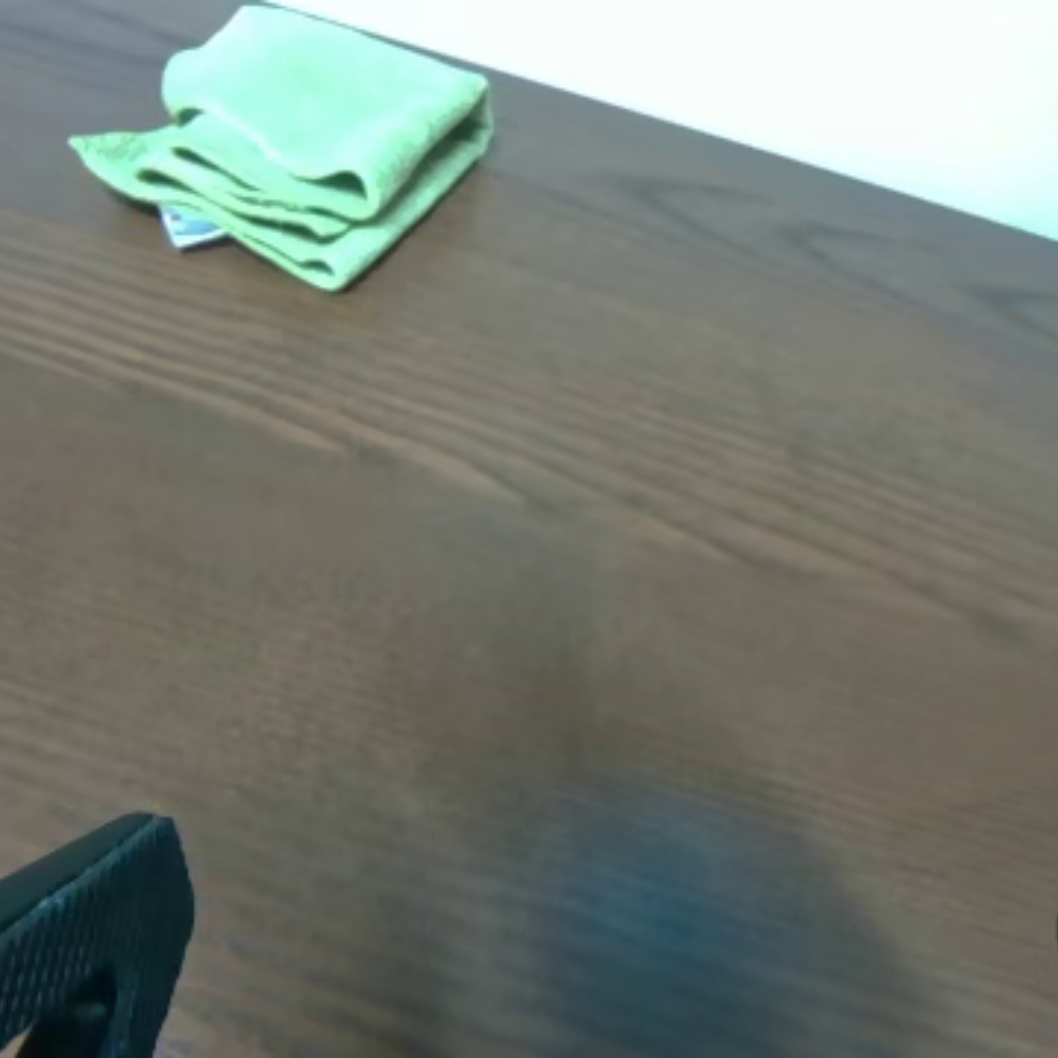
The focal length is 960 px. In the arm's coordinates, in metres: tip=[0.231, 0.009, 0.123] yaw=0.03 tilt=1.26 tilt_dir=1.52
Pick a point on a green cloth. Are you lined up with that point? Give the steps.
Green cloth: pixel (327, 133)
Spot straight below the gripper: below the picture
Error right in the picture ≈ -0.101 m
Error up in the picture ≈ 0.347 m
Picture right, in the arm's axes = (cos(yaw), sin(yaw)) = (cos(0.03), sin(0.03)) = (1.000, 0.030)
Picture up, in the arm's axes = (-sin(yaw), cos(yaw)) = (-0.030, 1.000)
Move = error right × picture right + error up × picture up = -0.101 × (1.000, 0.030) + 0.347 × (-0.030, 1.000) = (-0.111, 0.344) m
Target = tip + move = (0.231, 0.009) + (-0.111, 0.344) = (0.120, 0.353) m
Distance to move = √((-0.111)² + 0.344²) = 0.361 m
Lined up (within 0.02 m)? 0.361 ≥ 0.02, so no
